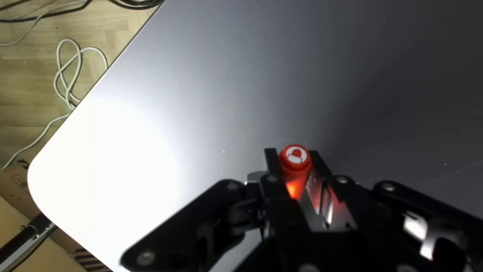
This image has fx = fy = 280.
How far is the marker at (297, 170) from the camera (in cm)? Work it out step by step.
True size ≈ 2.9 cm
Opposite edges: (291, 144), (303, 191)
Size in the image = √((303 − 291)² + (191 − 144)²) = 49 px
Depth = focal length × true size ÷ size in the image = 280 × 2.9 ÷ 49 = 16.6 cm
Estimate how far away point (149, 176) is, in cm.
26.1
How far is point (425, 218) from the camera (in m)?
0.10
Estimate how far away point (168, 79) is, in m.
0.22
